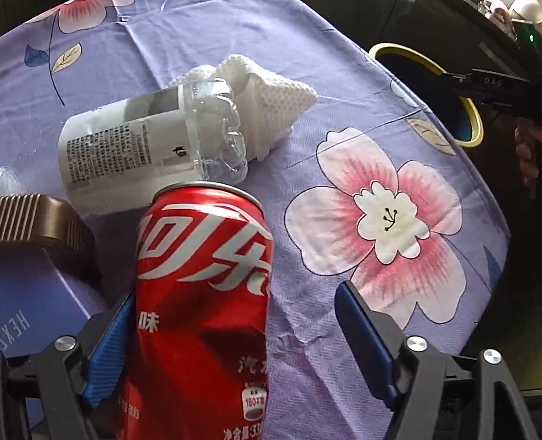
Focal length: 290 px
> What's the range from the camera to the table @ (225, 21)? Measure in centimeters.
I'd estimate 26.9 cm.
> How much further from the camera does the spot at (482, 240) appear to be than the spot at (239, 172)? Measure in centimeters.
Looks like 7.4 cm.
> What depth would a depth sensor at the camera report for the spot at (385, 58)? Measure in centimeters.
Roughly 41.8 cm from the viewpoint.
